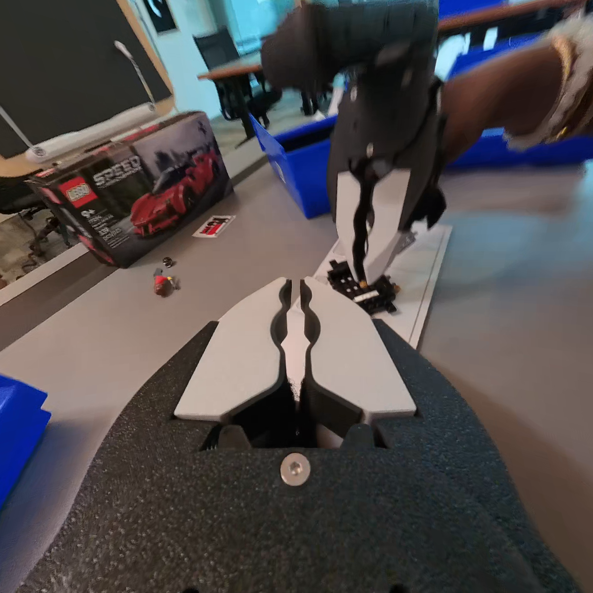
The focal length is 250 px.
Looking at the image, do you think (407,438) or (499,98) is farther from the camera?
(499,98)

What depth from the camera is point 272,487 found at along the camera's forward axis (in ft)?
0.155

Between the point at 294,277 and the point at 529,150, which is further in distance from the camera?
the point at 529,150

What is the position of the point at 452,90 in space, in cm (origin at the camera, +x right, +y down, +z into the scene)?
(11.2, -14.9, 18.0)

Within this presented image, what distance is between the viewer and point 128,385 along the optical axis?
0.248m

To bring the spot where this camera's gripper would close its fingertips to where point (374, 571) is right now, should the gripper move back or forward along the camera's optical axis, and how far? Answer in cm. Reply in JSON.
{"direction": "back", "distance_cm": 10.6}

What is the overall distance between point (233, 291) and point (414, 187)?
224 millimetres

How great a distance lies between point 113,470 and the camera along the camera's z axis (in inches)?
2.11

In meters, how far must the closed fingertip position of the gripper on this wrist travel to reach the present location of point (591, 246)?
0.311

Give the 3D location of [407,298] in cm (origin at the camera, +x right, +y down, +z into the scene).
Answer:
(11.1, 0.2, 24.9)

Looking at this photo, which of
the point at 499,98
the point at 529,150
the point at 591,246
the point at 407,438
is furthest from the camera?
the point at 529,150

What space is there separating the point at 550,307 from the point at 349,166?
8.23 inches

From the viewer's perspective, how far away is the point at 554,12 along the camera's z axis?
111.9 centimetres

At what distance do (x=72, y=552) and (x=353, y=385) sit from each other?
64 millimetres

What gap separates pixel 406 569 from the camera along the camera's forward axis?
38 millimetres

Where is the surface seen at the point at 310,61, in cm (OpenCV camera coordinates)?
(0.6, -10.5, 11.2)

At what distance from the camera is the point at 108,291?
1.212 ft

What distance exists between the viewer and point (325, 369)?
75 millimetres

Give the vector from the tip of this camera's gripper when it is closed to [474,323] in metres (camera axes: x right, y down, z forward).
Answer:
(0.155, 0.032, 0.073)

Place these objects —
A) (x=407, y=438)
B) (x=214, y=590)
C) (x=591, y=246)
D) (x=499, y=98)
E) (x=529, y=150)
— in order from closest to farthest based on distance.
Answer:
1. (x=214, y=590)
2. (x=407, y=438)
3. (x=499, y=98)
4. (x=591, y=246)
5. (x=529, y=150)

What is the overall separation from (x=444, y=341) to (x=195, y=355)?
20.7cm

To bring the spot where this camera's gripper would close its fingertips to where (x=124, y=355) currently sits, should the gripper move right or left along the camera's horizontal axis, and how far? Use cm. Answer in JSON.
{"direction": "left", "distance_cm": 19.0}

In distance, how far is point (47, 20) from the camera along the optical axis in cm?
34.6

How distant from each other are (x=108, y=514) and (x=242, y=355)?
0.146 feet

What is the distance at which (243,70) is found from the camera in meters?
1.939

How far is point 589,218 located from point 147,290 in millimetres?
538

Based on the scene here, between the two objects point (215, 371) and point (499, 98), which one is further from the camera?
point (499, 98)
